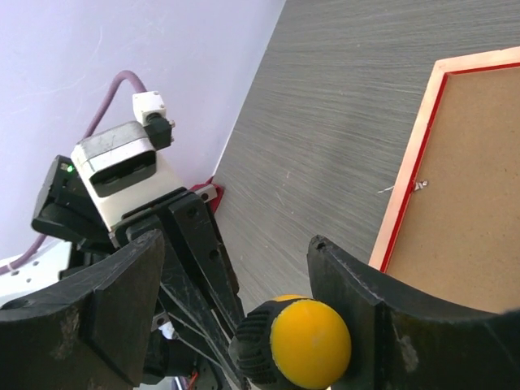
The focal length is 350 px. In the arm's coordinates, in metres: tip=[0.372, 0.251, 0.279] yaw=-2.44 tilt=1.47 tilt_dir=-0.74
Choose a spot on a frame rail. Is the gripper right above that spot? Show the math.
Frame rail: at (409, 162)
Spot straight below the gripper: (489, 316)
Offset right in the image ~ -0.021 m
Offset up in the image ~ 0.162 m
Image right, in the arm's axes = (cos(yaw), sin(yaw)) = (cos(-2.44), sin(-2.44)) = (-0.764, -0.645)
Image up, in the arm's axes = (-sin(yaw), cos(yaw)) = (0.645, -0.764)
Move = offset right * image right + offset up * image up = -0.021 * (-0.764, -0.645) + 0.162 * (0.645, -0.764) = (0.121, -0.110) m
Goal = tip + move = (0.372, 0.251) + (0.121, -0.110) = (0.493, 0.141) m
Length of the move = sqrt(0.121**2 + (-0.110)**2) = 0.164 m
Lined up (within 0.02 m)? 0.164 >= 0.02, so no
